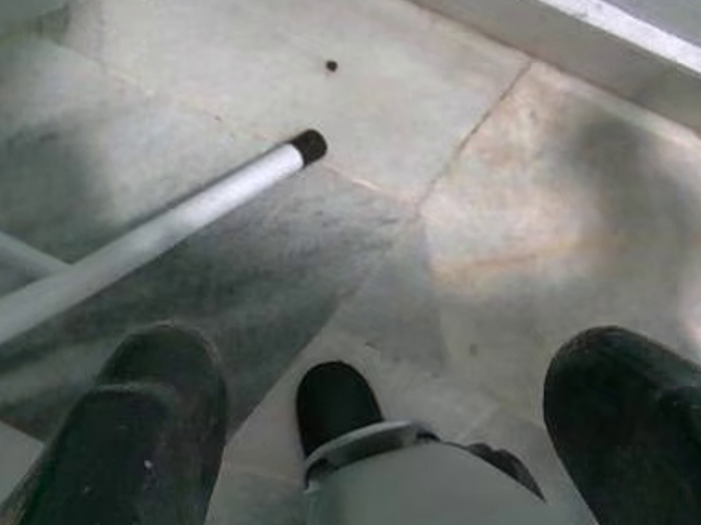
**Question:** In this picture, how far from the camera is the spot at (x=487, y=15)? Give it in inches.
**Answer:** 25.8 inches

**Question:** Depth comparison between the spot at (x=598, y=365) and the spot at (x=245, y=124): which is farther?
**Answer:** the spot at (x=245, y=124)

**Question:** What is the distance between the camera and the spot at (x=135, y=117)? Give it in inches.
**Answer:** 26.2 inches

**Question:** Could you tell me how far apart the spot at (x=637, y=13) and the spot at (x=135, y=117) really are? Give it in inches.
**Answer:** 16.3 inches

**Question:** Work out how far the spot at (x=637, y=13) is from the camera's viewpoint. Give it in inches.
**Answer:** 22.7 inches

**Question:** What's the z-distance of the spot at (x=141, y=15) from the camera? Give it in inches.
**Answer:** 26.7 inches

